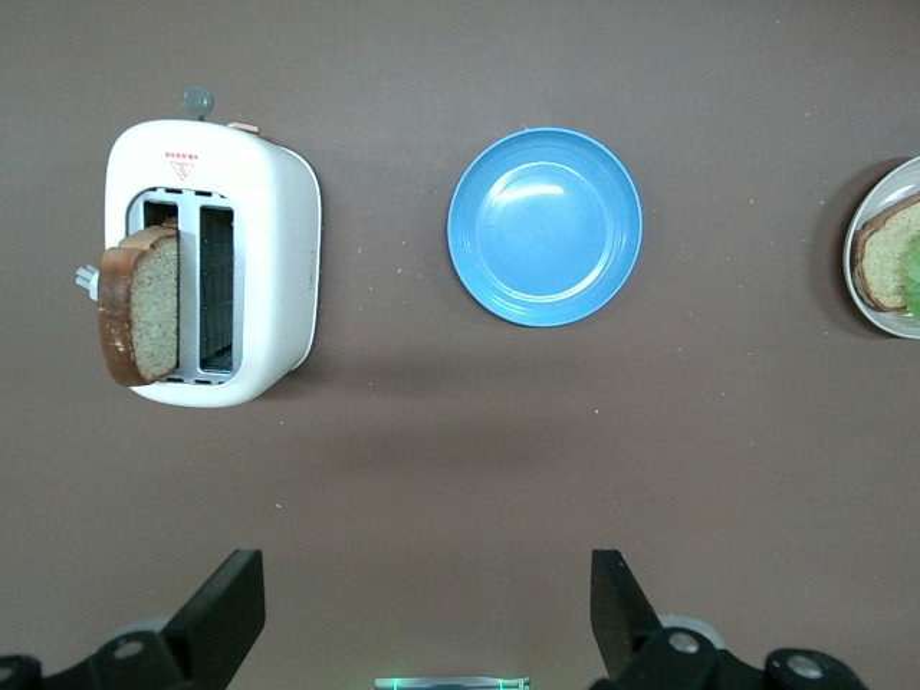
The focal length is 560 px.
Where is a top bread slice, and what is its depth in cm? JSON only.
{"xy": [138, 272], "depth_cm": 36.5}
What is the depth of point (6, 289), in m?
0.579
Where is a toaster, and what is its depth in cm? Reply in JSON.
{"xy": [240, 194], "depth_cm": 41.5}
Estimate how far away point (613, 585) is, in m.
0.127
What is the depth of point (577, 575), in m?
0.680
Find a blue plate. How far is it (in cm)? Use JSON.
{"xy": [544, 219], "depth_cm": 58.1}
